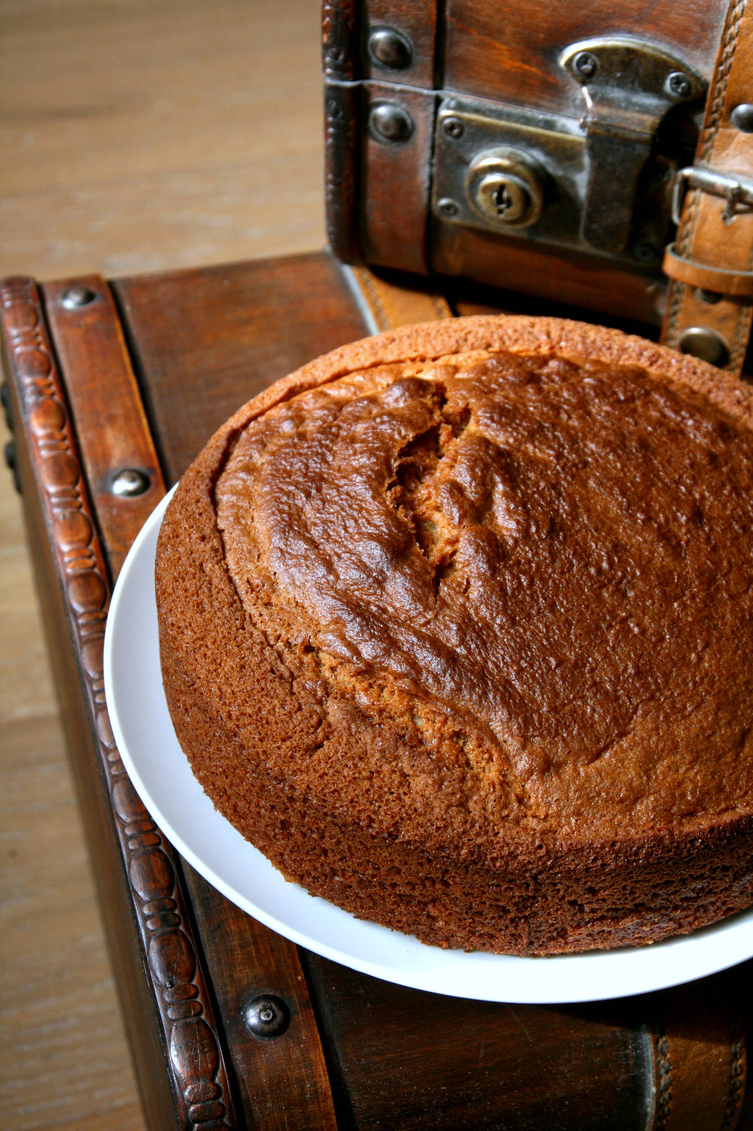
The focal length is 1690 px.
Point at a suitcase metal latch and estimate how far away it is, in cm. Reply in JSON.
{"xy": [570, 155], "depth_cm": 51.6}
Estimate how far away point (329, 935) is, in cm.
43.1
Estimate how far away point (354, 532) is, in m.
0.441
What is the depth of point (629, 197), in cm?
51.4
